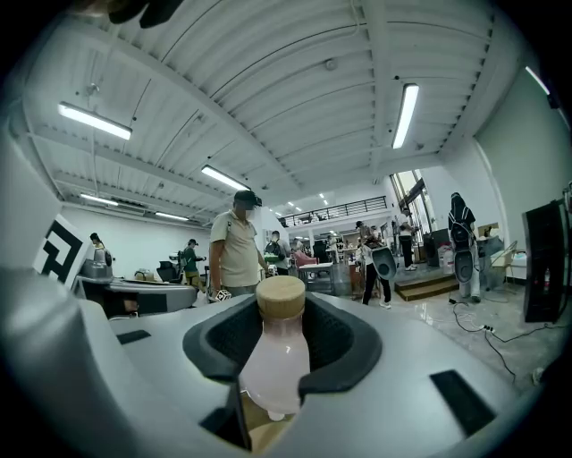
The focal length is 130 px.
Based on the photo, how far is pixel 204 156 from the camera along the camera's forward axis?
6.656 feet

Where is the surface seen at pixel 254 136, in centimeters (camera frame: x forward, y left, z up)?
(182.6, 47.6, 138.9)

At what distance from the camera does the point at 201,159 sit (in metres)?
2.106

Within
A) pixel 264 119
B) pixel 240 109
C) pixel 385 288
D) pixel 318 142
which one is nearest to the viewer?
pixel 240 109

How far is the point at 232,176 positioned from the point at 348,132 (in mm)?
2441

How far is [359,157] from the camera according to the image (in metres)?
2.461

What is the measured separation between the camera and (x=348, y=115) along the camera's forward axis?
1.503m

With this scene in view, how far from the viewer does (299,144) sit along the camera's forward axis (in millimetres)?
2091

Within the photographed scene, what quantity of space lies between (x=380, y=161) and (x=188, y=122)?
3.715 m

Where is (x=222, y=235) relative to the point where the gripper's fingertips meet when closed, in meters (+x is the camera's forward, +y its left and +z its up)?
(0.908, 0.494, -0.016)

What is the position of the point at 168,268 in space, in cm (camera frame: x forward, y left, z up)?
(222.6, 242.0, -86.7)

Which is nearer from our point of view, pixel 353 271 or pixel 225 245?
pixel 225 245

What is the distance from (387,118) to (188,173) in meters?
3.792

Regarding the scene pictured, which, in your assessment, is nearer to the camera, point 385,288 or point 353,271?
point 385,288

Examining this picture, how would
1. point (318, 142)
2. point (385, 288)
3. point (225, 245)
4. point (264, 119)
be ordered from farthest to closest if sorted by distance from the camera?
point (318, 142)
point (385, 288)
point (264, 119)
point (225, 245)

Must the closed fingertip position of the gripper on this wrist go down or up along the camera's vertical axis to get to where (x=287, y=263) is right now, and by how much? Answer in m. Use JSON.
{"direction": "down", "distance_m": 0.723}

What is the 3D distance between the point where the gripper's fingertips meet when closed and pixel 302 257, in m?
3.668

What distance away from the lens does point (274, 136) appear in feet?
6.147

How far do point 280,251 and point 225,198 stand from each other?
216.7cm

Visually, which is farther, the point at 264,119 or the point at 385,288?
the point at 385,288

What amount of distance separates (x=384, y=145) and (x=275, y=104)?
2.116 meters

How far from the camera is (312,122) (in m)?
1.642

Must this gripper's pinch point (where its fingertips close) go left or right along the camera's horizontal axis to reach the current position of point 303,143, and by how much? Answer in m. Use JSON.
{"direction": "right", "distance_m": 0.313}

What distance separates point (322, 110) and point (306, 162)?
3.836 ft

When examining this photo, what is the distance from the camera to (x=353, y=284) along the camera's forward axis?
2.524m

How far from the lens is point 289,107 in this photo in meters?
1.400

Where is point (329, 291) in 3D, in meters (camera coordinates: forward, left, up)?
(2.739, -0.968, -1.413)
